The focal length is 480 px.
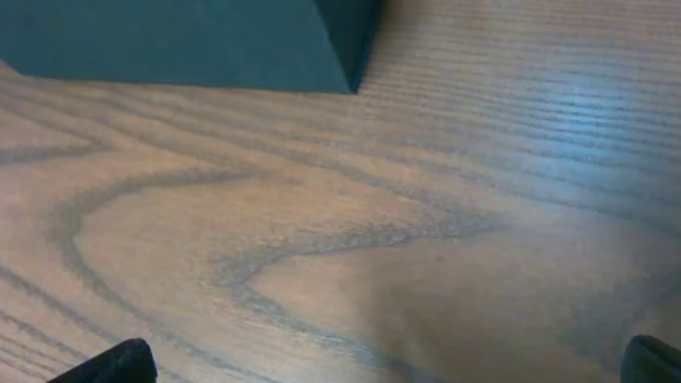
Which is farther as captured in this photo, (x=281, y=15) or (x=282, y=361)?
(x=281, y=15)

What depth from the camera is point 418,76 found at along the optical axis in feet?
0.73

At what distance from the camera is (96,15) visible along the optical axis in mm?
230

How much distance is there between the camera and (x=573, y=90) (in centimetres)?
19.8

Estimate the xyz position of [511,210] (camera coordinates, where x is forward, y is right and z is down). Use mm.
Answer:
(182, 67, 7)

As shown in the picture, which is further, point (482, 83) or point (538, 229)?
point (482, 83)

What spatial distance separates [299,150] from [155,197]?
0.232 ft

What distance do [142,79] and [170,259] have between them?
10.6 cm

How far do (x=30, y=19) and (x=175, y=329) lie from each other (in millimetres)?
168

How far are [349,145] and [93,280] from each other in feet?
0.42

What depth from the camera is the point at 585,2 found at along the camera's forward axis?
0.22 m

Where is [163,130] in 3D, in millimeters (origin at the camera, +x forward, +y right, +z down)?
(248, -88, -30)

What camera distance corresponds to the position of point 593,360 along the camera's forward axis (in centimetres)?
15.2

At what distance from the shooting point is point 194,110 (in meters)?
0.25

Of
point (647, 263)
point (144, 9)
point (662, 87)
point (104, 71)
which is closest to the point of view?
point (647, 263)

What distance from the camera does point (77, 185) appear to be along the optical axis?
0.808ft

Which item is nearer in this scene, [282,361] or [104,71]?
[282,361]

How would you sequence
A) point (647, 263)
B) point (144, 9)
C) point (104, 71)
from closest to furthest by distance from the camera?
1. point (647, 263)
2. point (144, 9)
3. point (104, 71)

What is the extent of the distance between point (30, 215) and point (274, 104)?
13.1 cm

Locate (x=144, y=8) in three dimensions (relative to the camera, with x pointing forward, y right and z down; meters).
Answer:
(0.214, -0.084, -0.079)

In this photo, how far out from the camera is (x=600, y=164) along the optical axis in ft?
0.59

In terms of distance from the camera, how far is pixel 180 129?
0.24 meters

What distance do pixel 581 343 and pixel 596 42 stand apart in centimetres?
13.3
